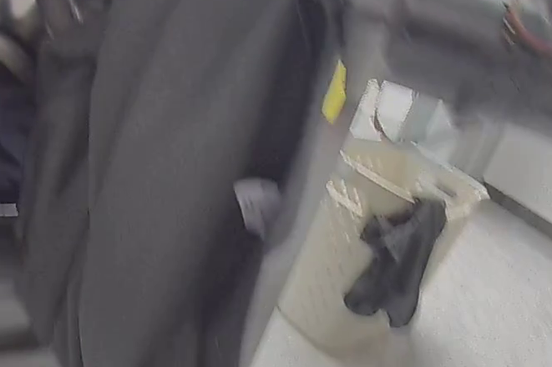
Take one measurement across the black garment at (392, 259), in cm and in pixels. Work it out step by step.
True size ≈ 17.0 cm
Edges: (375, 313), (411, 204)
Size in pixels = √((411 - 375)² + (313 - 204)²) = 115 px
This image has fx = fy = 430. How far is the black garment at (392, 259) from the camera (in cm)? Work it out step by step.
Distance = focal length × true size / size in pixels = 430 × 17.0 / 115 = 63.6 cm
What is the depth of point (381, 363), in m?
0.823
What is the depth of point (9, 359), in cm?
31.5
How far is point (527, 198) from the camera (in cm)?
224.4
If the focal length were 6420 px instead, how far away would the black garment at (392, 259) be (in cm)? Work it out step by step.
Distance = focal length × true size / size in pixels = 6420 × 17.0 / 115 = 949.0 cm
